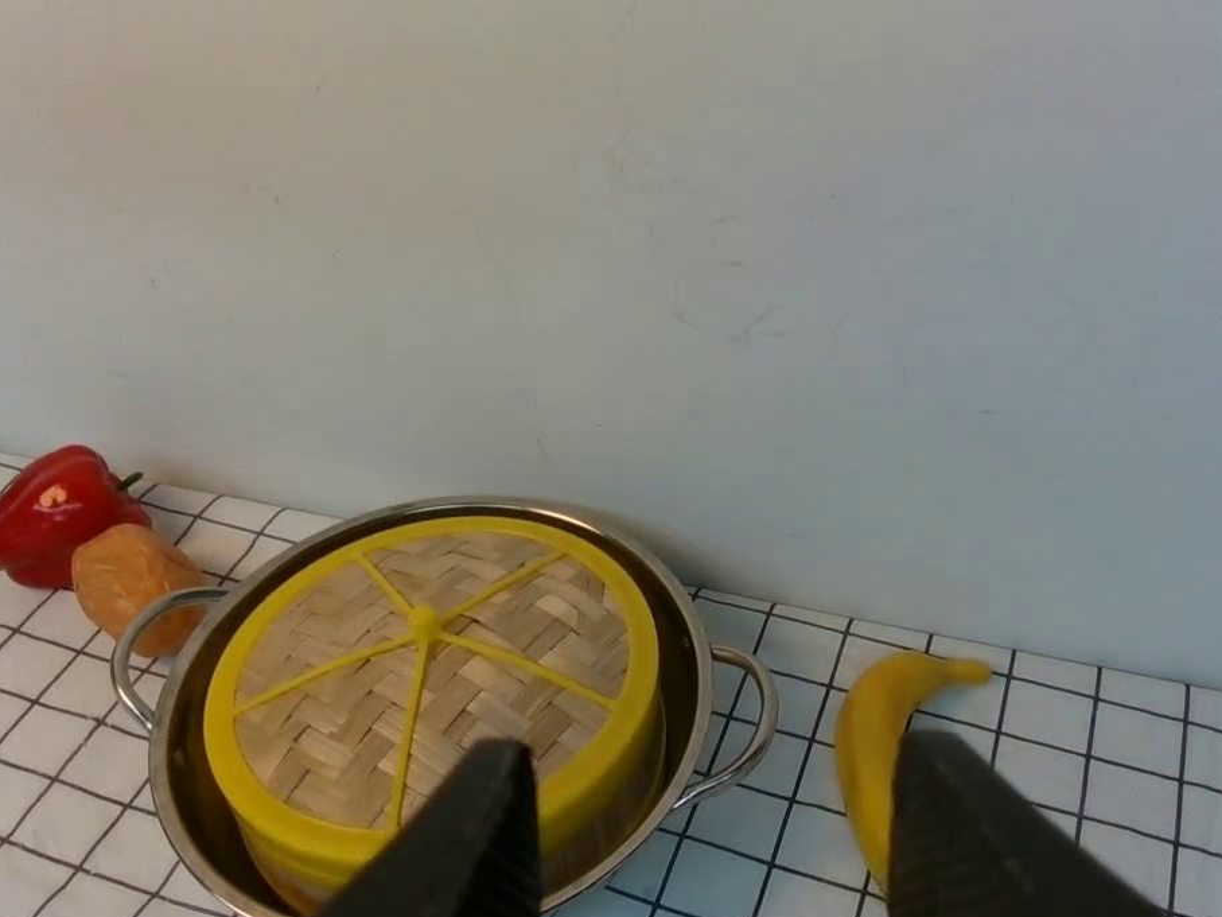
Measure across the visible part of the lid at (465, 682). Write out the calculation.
True size ≈ 22.2 cm
Endpoints: (205, 709), (656, 664)
Size in pixels = √((656 − 205)² + (709 − 664)²) = 453 px
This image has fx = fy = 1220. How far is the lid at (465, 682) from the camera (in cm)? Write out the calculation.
Distance = focal length × true size ÷ size in pixels = 1220 × 22.2 ÷ 453 = 59.8 cm
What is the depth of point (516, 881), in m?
0.10
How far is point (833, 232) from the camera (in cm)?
57.0
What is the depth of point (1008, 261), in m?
0.55
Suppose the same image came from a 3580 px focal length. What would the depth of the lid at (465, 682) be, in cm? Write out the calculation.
Distance = focal length × true size ÷ size in pixels = 3580 × 22.2 ÷ 453 = 175.4 cm
